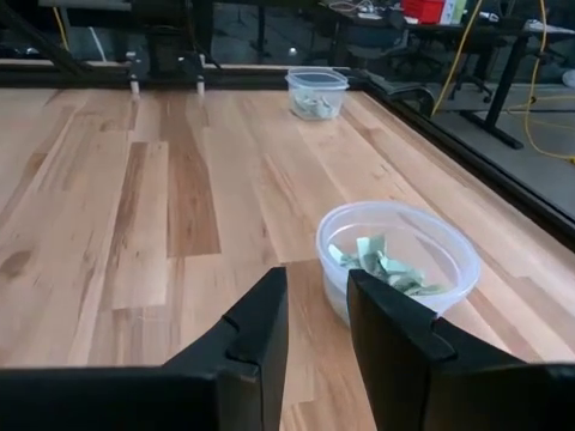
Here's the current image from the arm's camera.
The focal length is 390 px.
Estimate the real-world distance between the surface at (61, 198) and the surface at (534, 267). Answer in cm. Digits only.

46.0

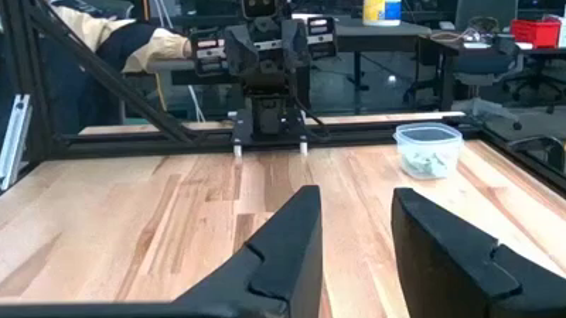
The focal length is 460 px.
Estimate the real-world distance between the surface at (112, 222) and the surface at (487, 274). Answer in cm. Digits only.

57.3

